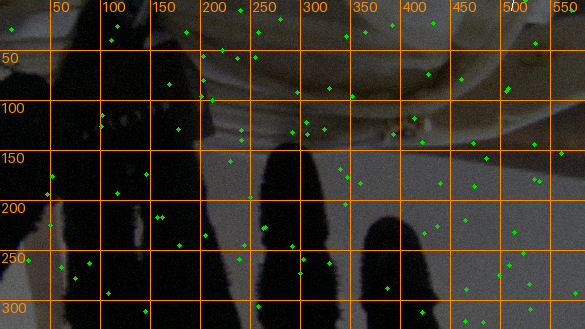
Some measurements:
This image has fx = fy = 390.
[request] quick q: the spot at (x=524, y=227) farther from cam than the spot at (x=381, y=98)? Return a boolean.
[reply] true
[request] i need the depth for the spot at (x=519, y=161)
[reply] 43.6 cm.
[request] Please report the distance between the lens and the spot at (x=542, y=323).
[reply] About 42.9 cm from the camera.
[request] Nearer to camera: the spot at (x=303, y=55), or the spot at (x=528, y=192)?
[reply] Should be the spot at (x=303, y=55).
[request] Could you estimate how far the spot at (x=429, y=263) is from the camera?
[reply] That's 47.4 cm.
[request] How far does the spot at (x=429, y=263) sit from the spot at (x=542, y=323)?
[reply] Roughly 11.6 cm in a straight line.
